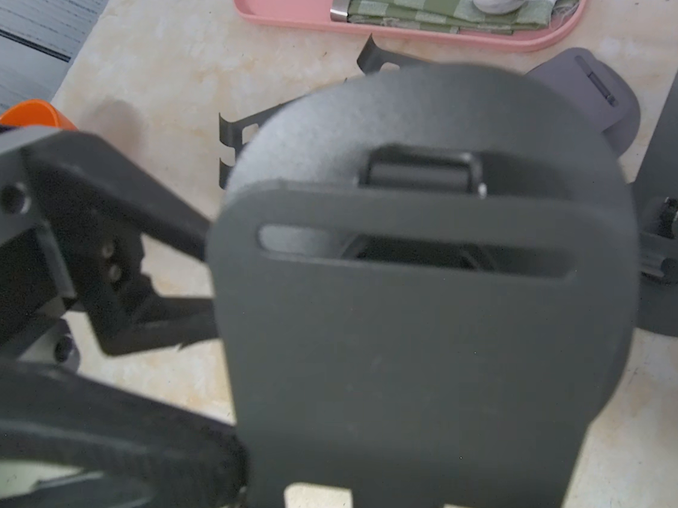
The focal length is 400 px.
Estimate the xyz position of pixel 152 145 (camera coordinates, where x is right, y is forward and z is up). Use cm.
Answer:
(-16.7, 40.1, 9.2)

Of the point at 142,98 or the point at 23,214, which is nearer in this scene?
the point at 23,214

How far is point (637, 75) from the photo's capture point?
22.8 centimetres

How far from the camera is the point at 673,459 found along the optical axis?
0.17 meters

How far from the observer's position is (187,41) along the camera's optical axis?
0.42 m

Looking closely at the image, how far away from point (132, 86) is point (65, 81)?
108 mm

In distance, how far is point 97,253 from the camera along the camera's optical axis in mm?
127

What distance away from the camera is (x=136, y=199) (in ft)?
0.39

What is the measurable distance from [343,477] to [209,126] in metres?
0.35

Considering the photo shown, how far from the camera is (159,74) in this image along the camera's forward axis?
0.43 metres

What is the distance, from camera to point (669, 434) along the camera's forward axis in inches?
6.91

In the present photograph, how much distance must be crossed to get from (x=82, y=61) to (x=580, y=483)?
58.4 centimetres

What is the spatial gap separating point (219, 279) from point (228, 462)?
0.04m

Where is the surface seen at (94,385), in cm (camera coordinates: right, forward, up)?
(-4.1, 7.6, -2.1)

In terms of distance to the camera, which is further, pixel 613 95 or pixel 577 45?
pixel 577 45

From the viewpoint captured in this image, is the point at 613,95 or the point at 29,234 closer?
the point at 29,234

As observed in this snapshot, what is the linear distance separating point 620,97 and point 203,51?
0.36 m

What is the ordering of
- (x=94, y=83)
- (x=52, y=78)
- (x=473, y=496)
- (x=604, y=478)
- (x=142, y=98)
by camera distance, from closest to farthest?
(x=473, y=496), (x=604, y=478), (x=142, y=98), (x=94, y=83), (x=52, y=78)

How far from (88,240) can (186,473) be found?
0.08 m

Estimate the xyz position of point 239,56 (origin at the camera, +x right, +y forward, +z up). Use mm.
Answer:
(-86, 386, 165)

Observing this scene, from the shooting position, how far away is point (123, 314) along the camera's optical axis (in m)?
0.14

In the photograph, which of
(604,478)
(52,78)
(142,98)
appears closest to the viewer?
(604,478)

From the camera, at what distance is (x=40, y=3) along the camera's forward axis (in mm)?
520
